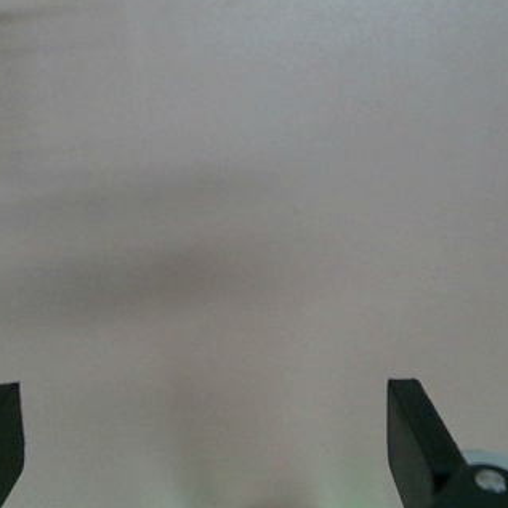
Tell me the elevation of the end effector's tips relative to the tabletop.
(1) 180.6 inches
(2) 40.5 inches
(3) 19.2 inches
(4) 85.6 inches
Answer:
3
